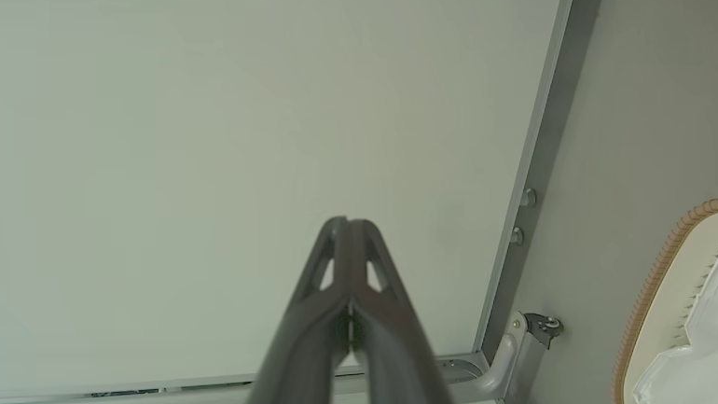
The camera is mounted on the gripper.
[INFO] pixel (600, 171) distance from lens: 732mm.
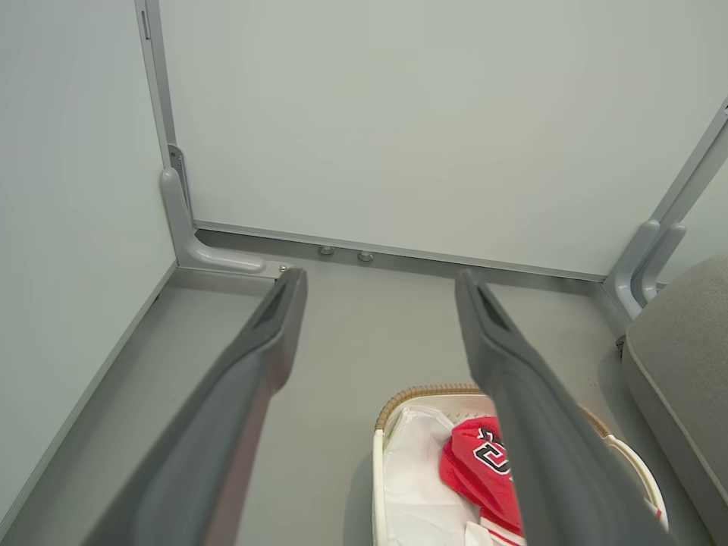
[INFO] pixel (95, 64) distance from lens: 405mm.
